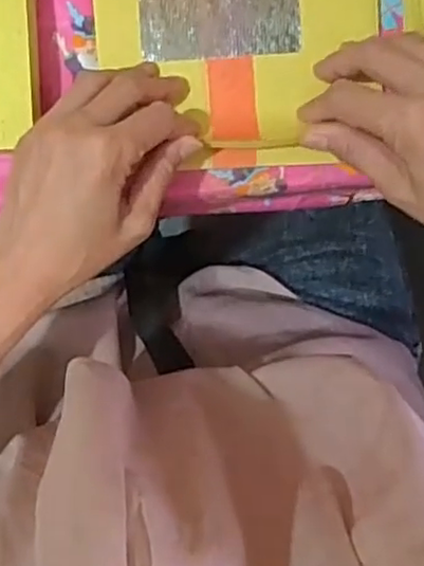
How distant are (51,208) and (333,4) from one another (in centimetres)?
20.3

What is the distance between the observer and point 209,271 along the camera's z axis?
1.743 feet

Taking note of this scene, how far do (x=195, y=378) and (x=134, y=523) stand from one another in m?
0.150

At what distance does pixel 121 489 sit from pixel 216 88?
0.771 ft

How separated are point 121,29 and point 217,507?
0.262m

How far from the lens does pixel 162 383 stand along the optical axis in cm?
39.0

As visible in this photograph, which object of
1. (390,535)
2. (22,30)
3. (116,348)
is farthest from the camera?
(116,348)

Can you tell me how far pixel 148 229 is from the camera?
1.170 feet

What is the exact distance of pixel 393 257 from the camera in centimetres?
58.5

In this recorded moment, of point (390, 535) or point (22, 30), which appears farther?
point (22, 30)

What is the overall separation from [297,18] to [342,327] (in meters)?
0.234

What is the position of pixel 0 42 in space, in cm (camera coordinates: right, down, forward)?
(-11.6, -13.2, 35.8)

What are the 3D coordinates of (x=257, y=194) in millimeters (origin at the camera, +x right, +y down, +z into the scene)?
(27, -54, 414)

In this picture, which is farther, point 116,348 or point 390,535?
point 116,348

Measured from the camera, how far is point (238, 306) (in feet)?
1.612

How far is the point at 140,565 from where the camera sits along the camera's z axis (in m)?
0.231

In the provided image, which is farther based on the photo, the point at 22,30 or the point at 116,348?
the point at 116,348

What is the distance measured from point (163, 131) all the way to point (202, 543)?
0.195 metres

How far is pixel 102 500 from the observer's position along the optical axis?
25.1 centimetres

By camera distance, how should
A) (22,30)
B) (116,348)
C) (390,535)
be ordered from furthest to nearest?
(116,348) > (22,30) > (390,535)

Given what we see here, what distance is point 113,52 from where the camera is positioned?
15.12 inches

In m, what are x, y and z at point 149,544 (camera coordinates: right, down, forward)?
(-0.022, 0.087, 0.237)

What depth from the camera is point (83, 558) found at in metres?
0.229
